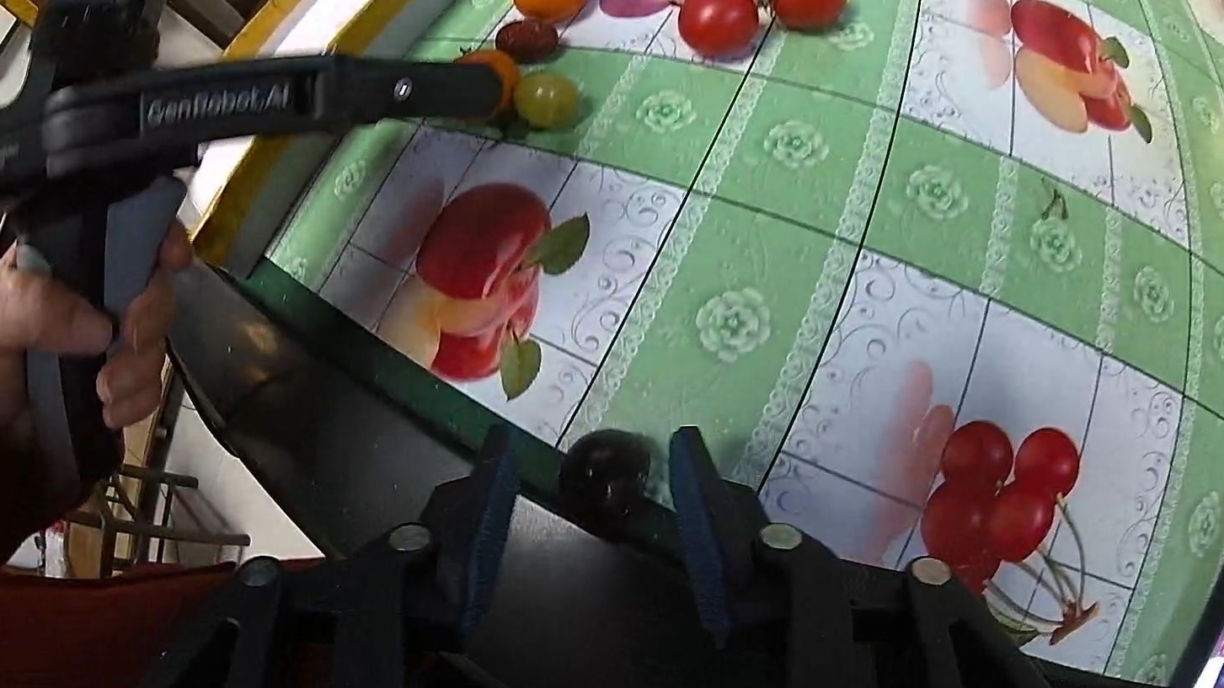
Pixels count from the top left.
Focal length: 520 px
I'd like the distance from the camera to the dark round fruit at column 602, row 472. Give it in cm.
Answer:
13.4 cm
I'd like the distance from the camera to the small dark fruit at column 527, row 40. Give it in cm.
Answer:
21.2 cm
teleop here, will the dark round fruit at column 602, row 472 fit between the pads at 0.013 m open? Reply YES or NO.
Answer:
NO
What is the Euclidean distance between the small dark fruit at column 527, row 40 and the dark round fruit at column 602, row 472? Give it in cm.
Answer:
18.5 cm
